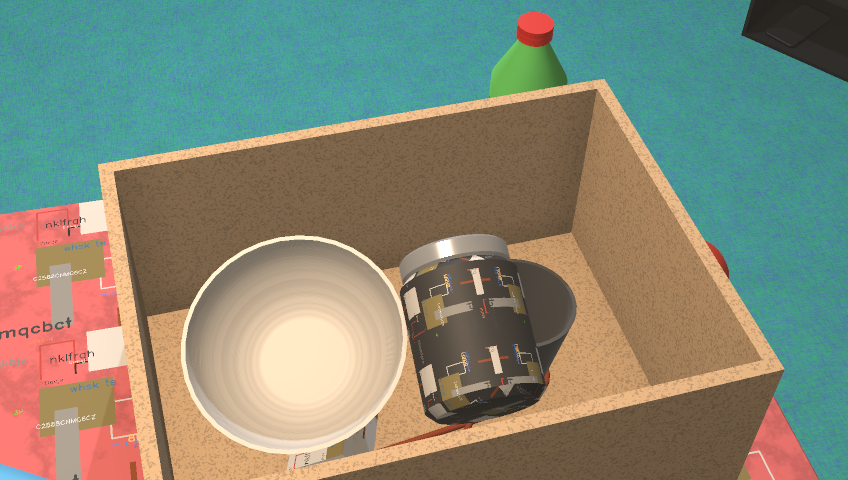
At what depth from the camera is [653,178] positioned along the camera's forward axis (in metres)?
0.850

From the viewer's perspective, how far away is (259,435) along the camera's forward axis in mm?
782

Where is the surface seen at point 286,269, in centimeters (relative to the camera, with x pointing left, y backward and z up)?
(9.9, -82.9, -2.1)

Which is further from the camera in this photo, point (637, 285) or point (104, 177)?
point (637, 285)

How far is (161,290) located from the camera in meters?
0.942

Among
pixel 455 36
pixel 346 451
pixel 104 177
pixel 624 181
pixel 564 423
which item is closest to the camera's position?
pixel 564 423

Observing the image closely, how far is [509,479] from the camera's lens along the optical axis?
733mm

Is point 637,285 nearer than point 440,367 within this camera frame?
No

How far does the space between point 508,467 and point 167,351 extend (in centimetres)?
34.2

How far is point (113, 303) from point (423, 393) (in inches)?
13.72

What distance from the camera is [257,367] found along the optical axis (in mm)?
822

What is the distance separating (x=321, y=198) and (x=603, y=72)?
1537mm

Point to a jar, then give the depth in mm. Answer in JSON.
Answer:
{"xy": [469, 330], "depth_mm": 730}

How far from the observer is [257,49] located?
2.373 metres

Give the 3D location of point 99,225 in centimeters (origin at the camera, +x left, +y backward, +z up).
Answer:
(29.1, -103.3, 1.3)

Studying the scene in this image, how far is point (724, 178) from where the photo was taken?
2151 millimetres

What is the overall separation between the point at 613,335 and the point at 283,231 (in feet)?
0.941

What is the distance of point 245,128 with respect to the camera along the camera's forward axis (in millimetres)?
2206
